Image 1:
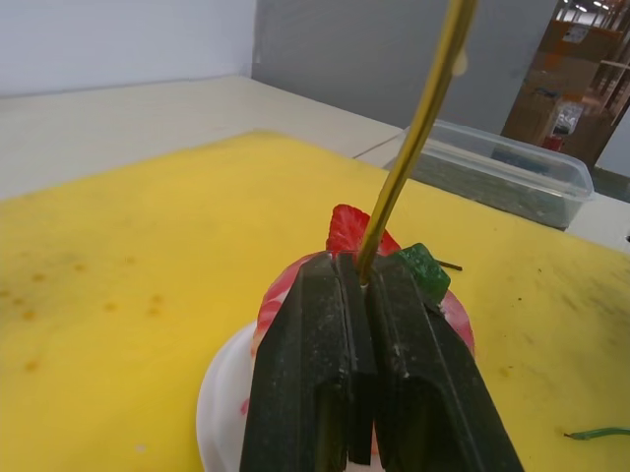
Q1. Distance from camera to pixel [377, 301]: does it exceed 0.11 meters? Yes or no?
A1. no

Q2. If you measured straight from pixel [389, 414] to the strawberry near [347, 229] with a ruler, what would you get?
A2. 0.087 meters or so.

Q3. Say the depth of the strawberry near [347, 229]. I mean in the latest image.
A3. I'd estimate 0.142 meters.

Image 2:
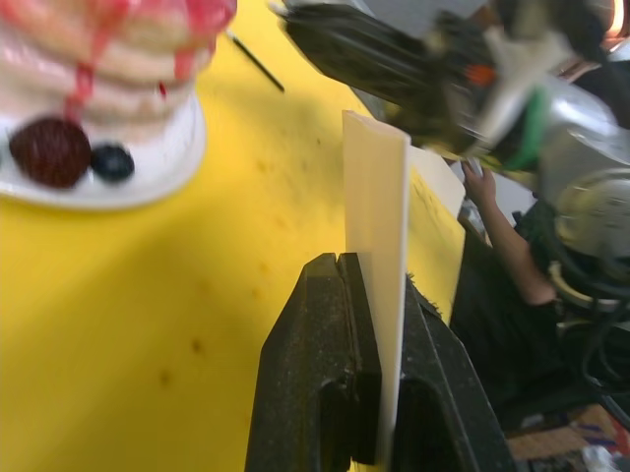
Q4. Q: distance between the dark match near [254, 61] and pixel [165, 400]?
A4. ~0.232 meters

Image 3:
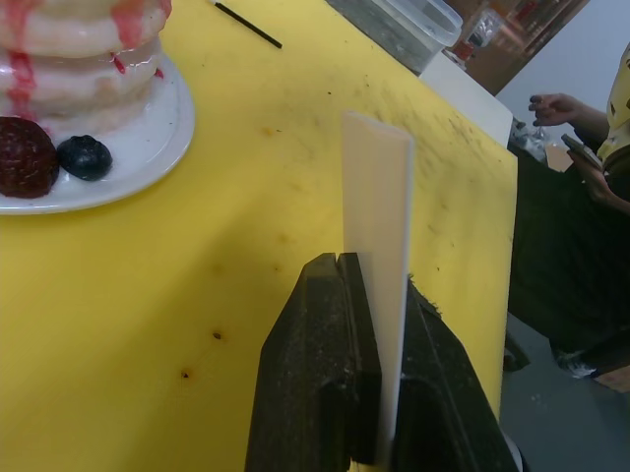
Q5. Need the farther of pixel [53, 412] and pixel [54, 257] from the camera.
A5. Pixel [54, 257] is the more distant one.

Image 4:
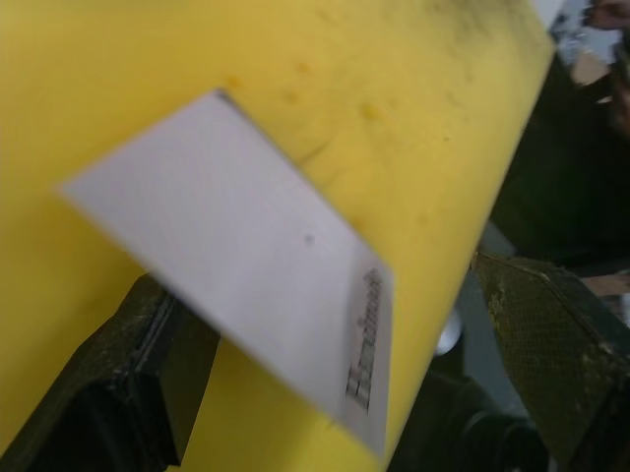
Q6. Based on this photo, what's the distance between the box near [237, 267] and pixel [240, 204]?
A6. Looks like 0.018 meters.

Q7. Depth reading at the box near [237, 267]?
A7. Looks like 0.075 meters.

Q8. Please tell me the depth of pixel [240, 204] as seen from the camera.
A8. Close to 0.088 meters.

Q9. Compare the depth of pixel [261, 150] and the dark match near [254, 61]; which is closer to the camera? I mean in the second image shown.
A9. Closer: pixel [261, 150]

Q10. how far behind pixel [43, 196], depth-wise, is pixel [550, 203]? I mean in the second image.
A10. Something like 0.130 meters.

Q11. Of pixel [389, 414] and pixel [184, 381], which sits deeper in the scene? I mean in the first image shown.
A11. Looks like pixel [184, 381].

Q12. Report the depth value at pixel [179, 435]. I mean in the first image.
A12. The camera is 0.160 meters from pixel [179, 435].

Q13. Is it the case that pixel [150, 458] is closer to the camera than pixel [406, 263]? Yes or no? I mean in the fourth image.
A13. yes

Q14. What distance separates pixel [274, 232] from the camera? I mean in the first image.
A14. It's 0.302 meters away.

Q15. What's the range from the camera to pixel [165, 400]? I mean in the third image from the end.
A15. Close to 0.113 meters.

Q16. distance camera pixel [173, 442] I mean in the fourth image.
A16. Roughly 0.066 meters from the viewpoint.

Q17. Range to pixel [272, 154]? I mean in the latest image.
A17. 0.115 meters, roughly.

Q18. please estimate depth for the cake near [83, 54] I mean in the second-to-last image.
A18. The camera is 0.101 meters from the cake near [83, 54].

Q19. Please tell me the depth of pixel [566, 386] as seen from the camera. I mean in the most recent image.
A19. I'd estimate 0.067 meters.

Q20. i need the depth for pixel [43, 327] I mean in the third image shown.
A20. Estimated at 0.096 meters.

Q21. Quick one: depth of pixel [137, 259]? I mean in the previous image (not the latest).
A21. It's about 0.120 meters away.

